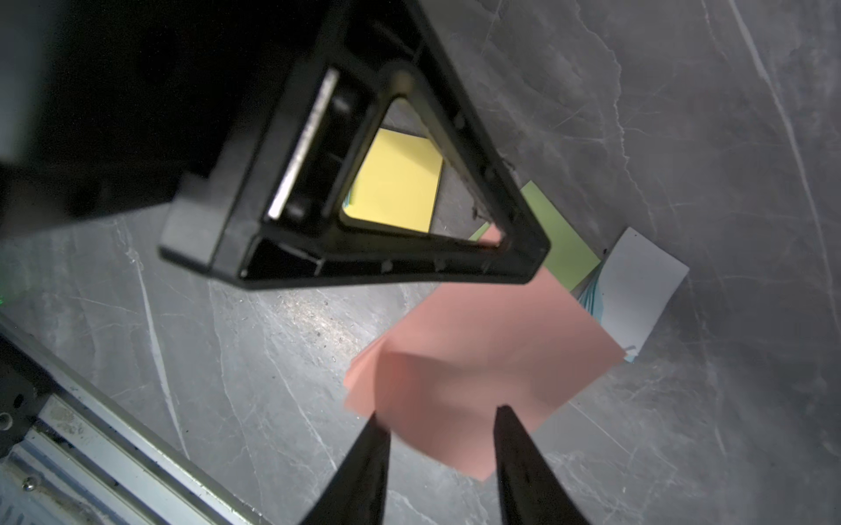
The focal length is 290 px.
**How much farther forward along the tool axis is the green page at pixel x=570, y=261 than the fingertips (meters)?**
0.129

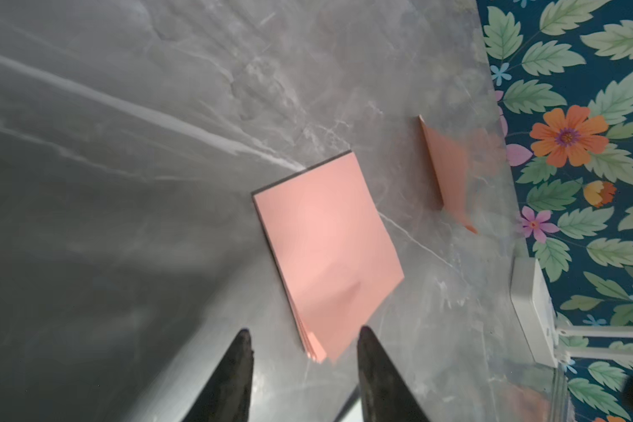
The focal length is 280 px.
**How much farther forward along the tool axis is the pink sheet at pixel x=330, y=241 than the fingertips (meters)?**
0.053

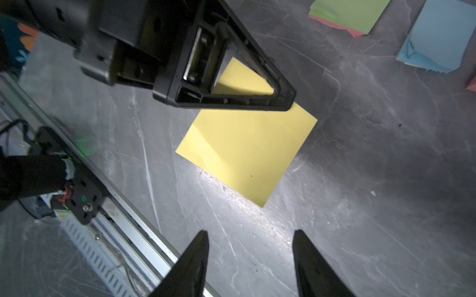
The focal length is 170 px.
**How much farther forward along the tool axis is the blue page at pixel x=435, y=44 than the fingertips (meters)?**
0.138

